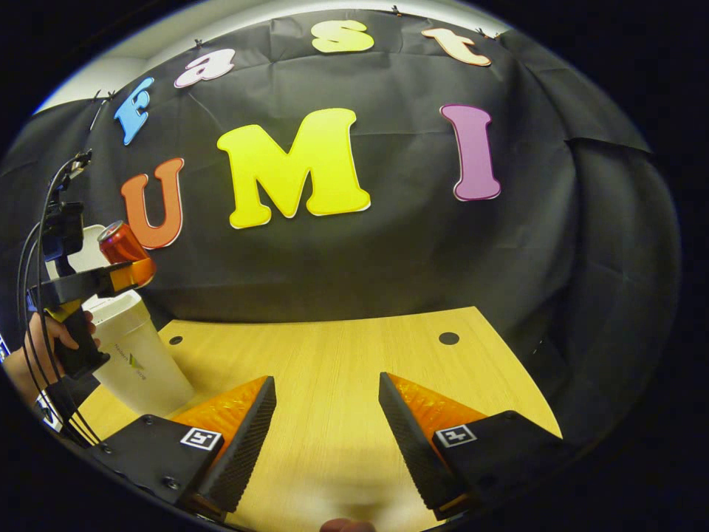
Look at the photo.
Estimate the distance from the camera to the spot at pixel (432, 423). In cm, please. Roughly is fine. Number only.
=> 8
Estimate how far the spot at pixel (253, 159) lies from the bare table at (334, 355) in the physical scene. In cm, please. Roughly is fine. Number only.
=> 60
Give the depth of the spot at pixel (238, 424) relative to the camera. In cm, please. Roughly is fine. Number only.
=> 8
which one is more distant the spot at pixel (437, 287) or the bare table at (334, 355)
=> spot at pixel (437, 287)
is the camera less than 100 cm away from the spot at pixel (244, 157)
=> yes
